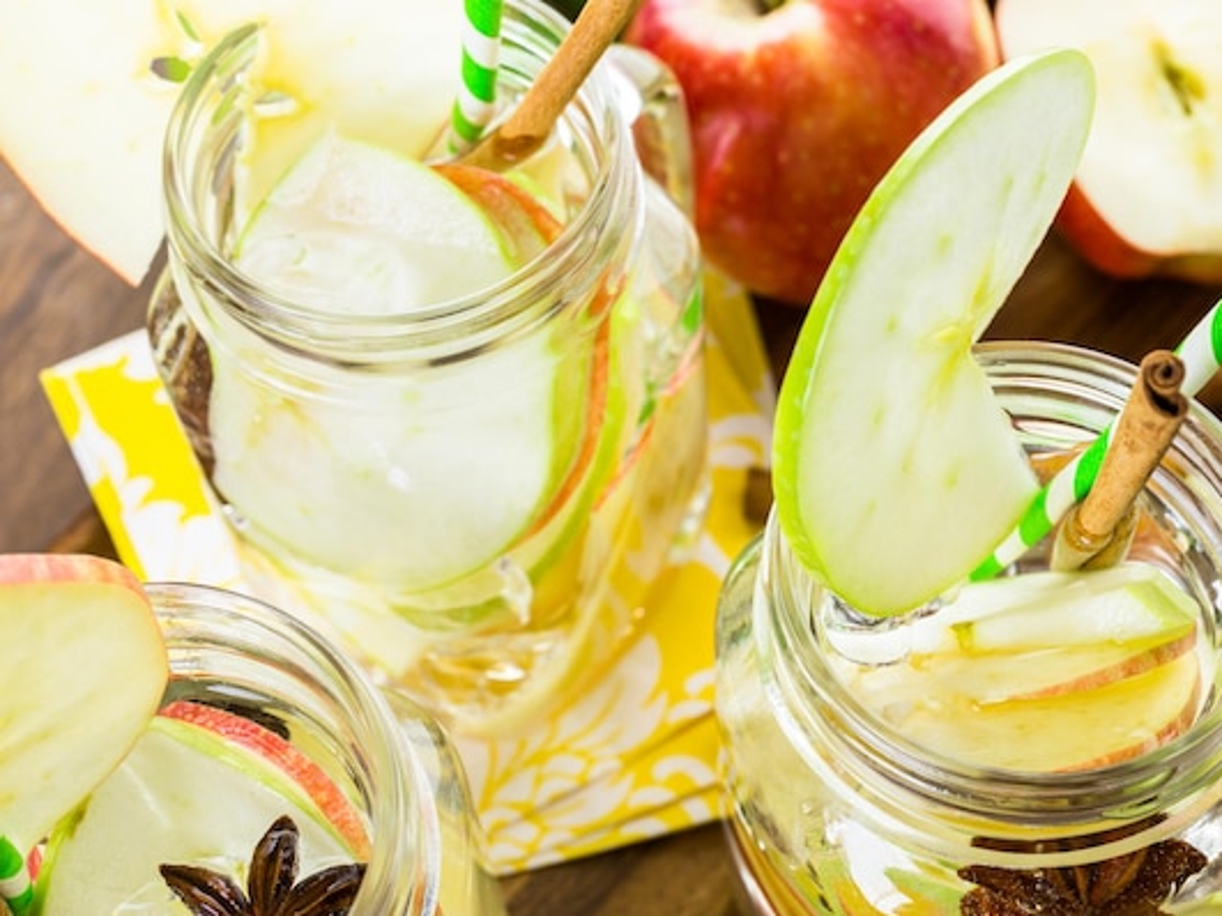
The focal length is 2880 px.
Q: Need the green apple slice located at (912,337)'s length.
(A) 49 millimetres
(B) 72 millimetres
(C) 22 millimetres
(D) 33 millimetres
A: B
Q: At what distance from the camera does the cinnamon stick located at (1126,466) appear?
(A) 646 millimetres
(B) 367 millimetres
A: B
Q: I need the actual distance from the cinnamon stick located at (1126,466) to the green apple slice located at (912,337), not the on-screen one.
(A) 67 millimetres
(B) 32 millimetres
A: B
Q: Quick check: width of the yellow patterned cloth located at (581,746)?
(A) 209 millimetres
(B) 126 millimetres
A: B
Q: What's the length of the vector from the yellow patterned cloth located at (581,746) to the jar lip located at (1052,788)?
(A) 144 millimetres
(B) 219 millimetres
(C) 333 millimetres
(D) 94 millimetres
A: A
